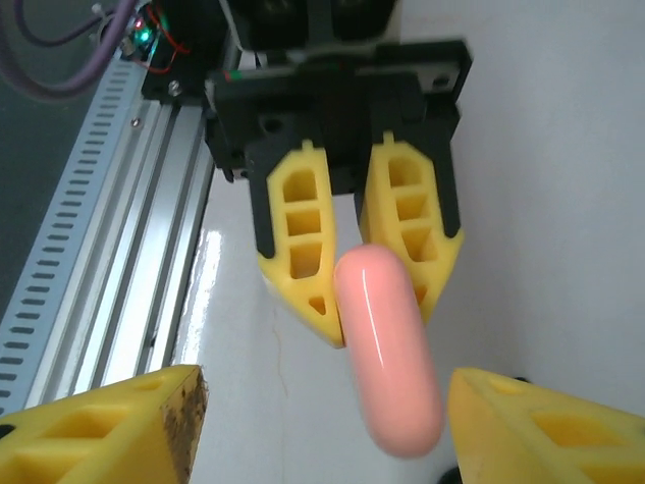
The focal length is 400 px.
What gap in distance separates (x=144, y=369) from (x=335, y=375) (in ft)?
0.45

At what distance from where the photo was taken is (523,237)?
0.33m

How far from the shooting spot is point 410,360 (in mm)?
103

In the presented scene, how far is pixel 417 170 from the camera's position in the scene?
13.1cm

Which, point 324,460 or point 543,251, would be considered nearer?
point 324,460

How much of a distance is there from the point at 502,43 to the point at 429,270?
0.41 meters

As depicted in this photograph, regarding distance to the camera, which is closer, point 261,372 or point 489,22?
point 261,372

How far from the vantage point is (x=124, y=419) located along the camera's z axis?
6.7 cm

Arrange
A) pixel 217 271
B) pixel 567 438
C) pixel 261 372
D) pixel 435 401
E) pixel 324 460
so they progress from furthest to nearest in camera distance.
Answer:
pixel 217 271, pixel 261 372, pixel 324 460, pixel 435 401, pixel 567 438

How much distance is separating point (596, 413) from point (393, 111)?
0.10 metres

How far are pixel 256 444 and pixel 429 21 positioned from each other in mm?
446

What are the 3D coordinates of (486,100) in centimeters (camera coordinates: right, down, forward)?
(16.1, -13.9, 39.1)

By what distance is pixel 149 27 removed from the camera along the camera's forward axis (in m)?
0.41

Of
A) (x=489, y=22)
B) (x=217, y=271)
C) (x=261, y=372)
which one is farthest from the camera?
(x=489, y=22)

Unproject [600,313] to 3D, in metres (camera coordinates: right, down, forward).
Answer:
(0.211, 0.054, 0.302)

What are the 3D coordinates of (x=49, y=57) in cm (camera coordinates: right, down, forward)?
(-28.6, -19.3, 41.4)

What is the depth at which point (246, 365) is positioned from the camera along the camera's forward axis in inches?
11.25

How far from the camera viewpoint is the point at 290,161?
0.419ft

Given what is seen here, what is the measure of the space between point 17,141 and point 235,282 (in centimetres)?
25.7

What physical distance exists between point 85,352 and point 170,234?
0.350ft

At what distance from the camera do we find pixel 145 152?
0.36m

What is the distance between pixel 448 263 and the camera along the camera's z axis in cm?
12.6

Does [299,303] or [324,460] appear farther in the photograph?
[324,460]
